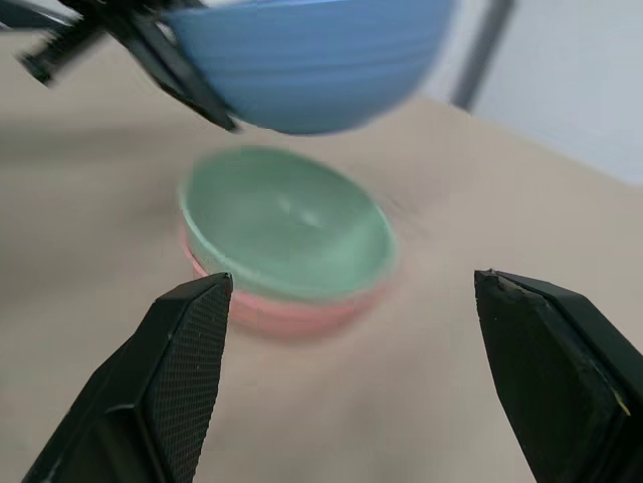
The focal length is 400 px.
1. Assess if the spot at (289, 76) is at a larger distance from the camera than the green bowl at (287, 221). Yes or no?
No
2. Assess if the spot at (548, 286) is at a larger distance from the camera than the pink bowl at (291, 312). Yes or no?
No
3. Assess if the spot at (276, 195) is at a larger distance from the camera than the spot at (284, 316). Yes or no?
Yes
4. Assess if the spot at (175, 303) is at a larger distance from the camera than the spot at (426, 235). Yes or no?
No
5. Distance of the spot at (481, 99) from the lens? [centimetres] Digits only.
85.8
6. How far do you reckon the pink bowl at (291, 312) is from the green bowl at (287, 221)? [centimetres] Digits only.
8.8
